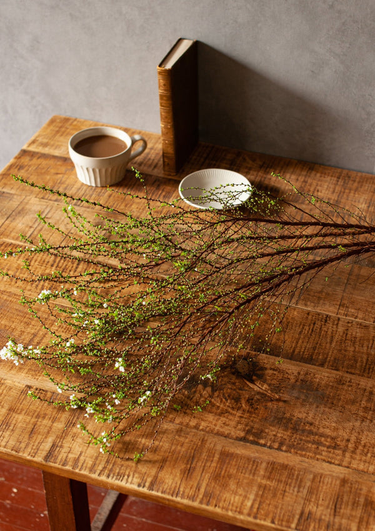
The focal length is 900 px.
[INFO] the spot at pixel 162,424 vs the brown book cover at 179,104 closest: spot at pixel 162,424
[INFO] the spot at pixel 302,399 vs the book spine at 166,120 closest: spot at pixel 302,399
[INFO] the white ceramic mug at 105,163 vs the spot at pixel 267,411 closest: spot at pixel 267,411
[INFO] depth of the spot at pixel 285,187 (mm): 1461
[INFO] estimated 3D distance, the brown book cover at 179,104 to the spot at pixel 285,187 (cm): 21.8
